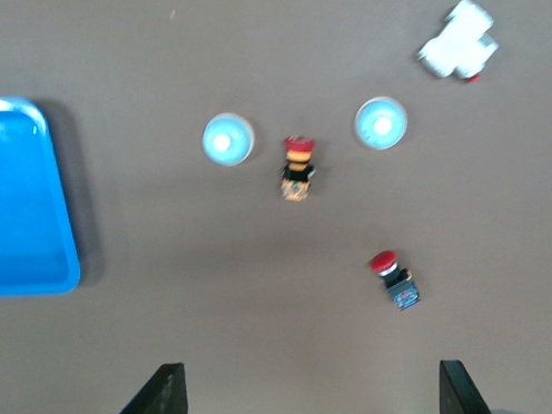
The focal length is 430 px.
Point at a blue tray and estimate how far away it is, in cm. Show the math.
Position in the image: (21, 200)
Edge pixels: (31, 102), (31, 294)
Apparent size = 294 − 102 = 192 px
Actual size ≈ 26.4 cm
Distance from the camera = focal length × actual size / apparent size = 430 × 26.4 / 192 = 59.1 cm
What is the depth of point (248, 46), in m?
0.53
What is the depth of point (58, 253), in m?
0.61
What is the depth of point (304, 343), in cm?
64.2
